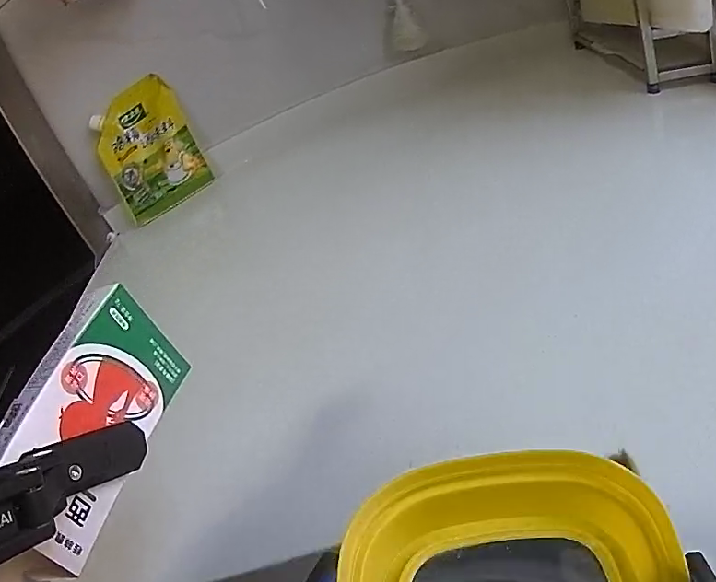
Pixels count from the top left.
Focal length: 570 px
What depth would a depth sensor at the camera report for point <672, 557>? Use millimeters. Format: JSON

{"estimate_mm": 89}

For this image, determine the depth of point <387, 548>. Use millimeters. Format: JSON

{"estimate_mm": 112}

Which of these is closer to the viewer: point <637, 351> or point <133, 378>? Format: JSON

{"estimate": "point <133, 378>"}

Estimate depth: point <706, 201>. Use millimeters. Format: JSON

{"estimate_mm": 312}

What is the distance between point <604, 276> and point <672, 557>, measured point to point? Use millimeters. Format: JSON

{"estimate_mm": 225}

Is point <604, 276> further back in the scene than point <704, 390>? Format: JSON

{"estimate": true}

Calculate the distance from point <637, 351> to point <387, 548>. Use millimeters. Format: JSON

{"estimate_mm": 184}

